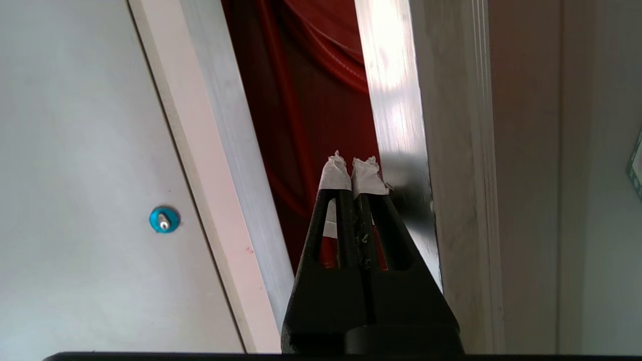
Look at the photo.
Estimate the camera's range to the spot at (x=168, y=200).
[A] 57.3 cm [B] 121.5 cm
A
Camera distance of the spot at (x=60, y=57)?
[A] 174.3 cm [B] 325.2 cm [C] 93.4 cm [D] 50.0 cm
D
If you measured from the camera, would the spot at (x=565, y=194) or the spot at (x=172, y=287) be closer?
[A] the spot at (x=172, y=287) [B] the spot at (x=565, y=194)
B
